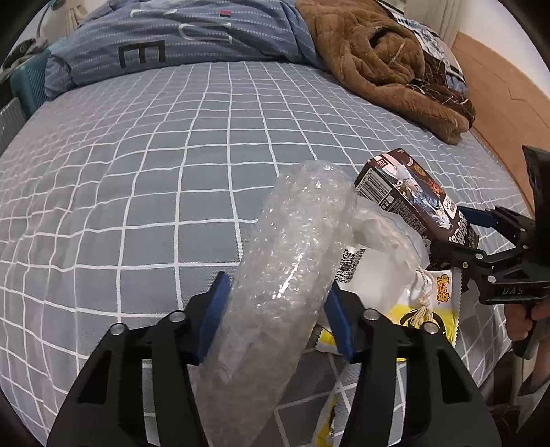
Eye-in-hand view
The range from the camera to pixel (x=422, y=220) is 15.2 cm.
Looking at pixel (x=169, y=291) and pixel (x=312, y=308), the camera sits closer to pixel (x=312, y=308).
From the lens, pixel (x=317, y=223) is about 9.5 cm away.
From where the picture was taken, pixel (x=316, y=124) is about 29.6 cm away.
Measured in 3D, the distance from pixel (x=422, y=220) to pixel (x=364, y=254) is 7.5 cm.
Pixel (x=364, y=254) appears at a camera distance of 13.4 cm.
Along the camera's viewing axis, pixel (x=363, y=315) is 7.5 cm out.
